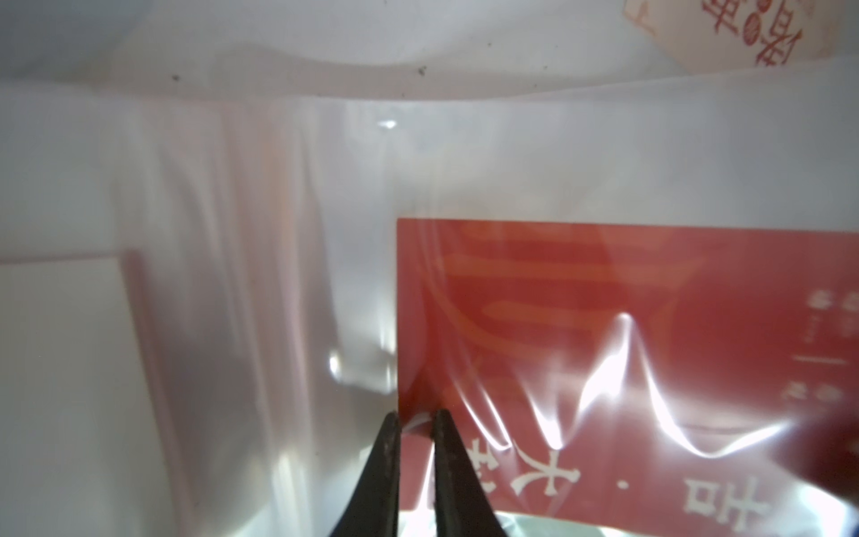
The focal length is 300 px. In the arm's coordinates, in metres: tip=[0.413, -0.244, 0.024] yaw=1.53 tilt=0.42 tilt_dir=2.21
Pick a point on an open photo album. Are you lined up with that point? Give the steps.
Open photo album: at (259, 241)
Where the gripper would land: (417, 422)
Offset right in the picture ≈ -0.040 m
Offset up in the picture ≈ 0.057 m
Picture right, in the arm's axes = (cos(yaw), sin(yaw)) = (cos(1.53), sin(1.53)) = (0.041, 0.999)
Picture up, in the arm's axes = (-sin(yaw), cos(yaw)) = (-0.999, 0.041)
Move = offset right * picture right + offset up * picture up = -0.040 * (0.041, 0.999) + 0.057 * (-0.999, 0.041) = (-0.059, -0.038) m
Target = tip + move = (0.413, -0.244) + (-0.059, -0.038) = (0.354, -0.282) m
Distance to move = sqrt((-0.059)^2 + (-0.038)^2) = 0.070 m
Lined up (within 0.02 m)? 0.070 >= 0.02, so no
